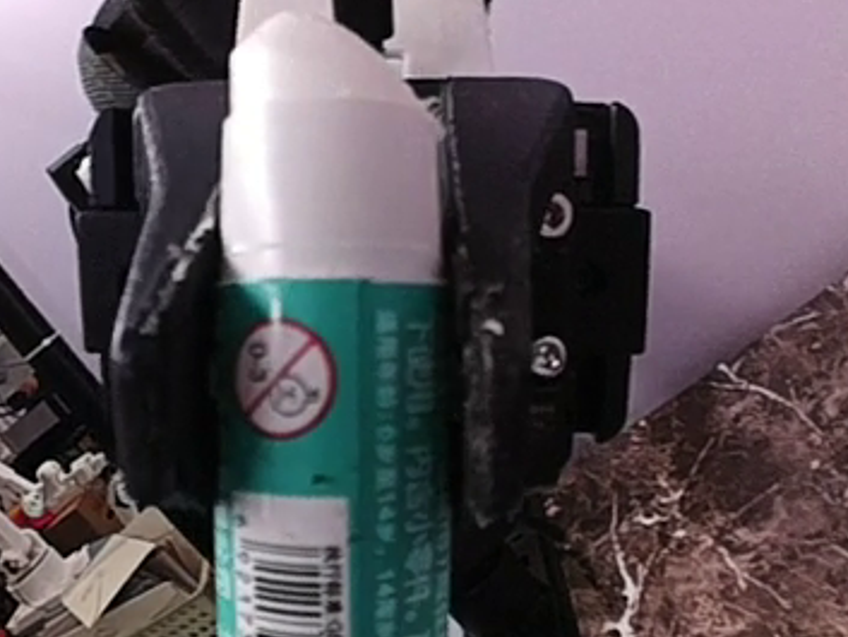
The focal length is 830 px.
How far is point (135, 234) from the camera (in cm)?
14.2
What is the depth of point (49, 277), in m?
0.720
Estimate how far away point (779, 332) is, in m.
0.617
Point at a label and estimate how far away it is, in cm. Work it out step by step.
Pixel: (332, 513)
Endpoints: (217, 555), (448, 555)
Apparent span = 448 − 217 = 231 px
Actual span ≈ 2.1 cm
Depth = focal length × actual span / apparent span = 830 × 2.1 / 231 = 7.5 cm
